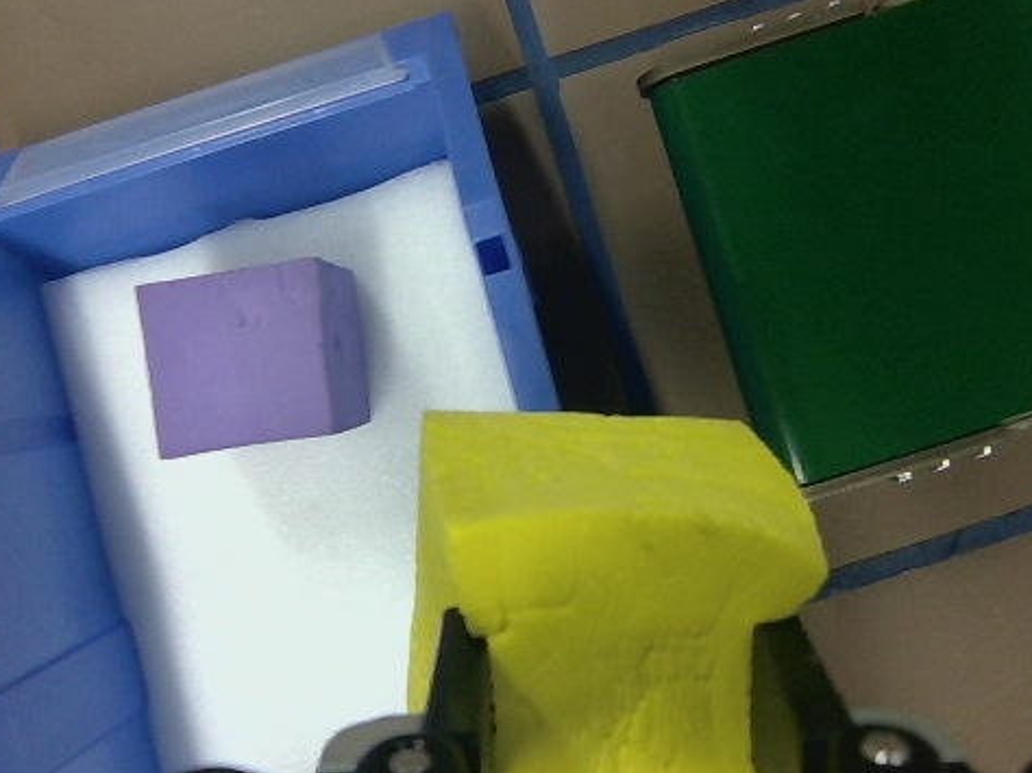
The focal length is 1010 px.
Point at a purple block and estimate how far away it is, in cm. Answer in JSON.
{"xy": [258, 358], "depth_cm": 32.7}
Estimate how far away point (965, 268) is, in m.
0.34
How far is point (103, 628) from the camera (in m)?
0.37
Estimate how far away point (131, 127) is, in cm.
36.8
